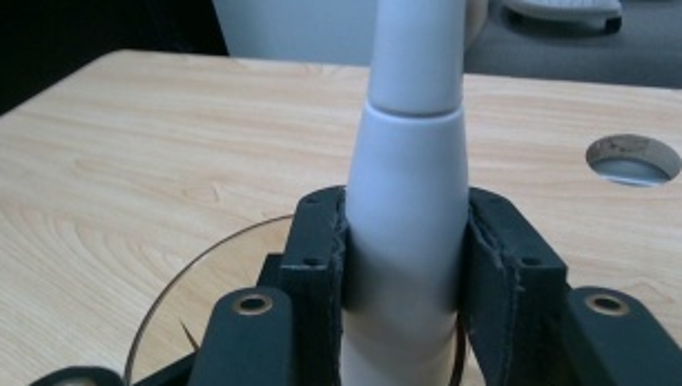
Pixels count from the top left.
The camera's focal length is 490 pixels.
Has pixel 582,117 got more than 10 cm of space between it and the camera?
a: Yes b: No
a
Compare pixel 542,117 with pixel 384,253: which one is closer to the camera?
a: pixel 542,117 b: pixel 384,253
b
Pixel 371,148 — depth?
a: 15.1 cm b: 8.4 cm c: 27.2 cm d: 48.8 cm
b
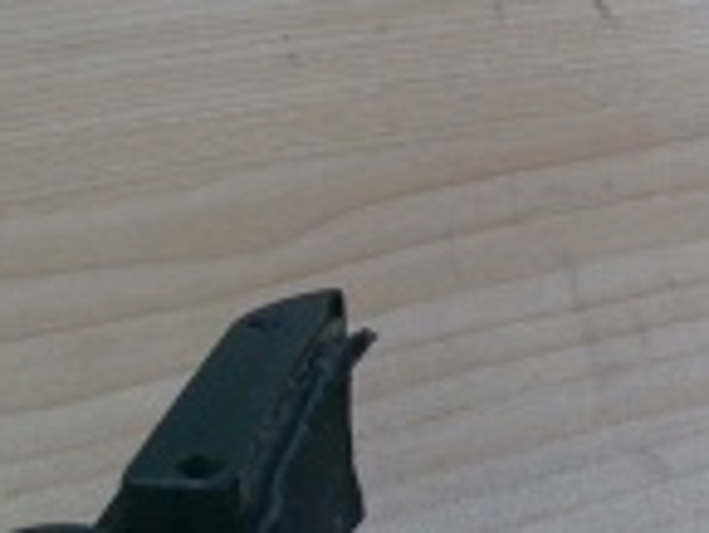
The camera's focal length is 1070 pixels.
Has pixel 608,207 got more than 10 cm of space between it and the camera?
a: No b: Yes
b
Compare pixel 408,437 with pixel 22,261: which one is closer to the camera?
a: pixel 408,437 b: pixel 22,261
a
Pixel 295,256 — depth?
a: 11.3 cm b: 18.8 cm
b
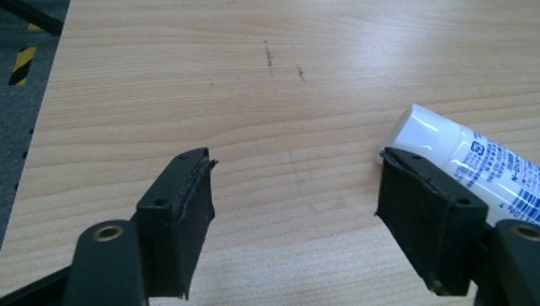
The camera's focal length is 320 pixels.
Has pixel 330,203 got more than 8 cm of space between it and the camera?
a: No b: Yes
b
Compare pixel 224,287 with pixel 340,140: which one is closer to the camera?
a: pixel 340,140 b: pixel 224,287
b
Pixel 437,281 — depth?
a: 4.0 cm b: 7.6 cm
b
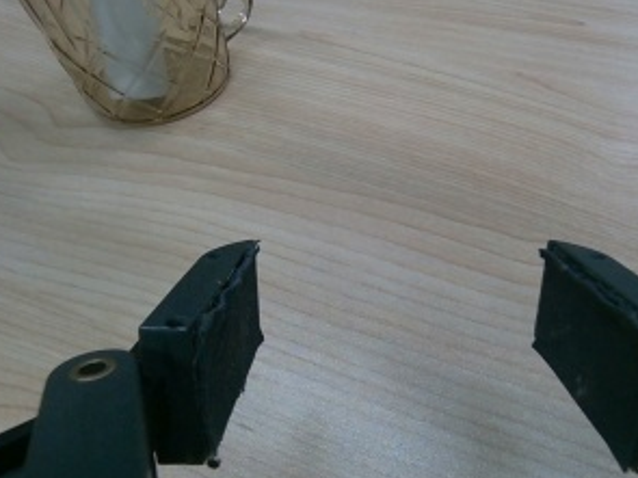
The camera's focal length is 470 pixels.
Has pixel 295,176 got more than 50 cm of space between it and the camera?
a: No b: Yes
a
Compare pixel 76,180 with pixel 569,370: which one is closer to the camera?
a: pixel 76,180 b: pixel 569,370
b
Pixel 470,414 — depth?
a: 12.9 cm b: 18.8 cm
a
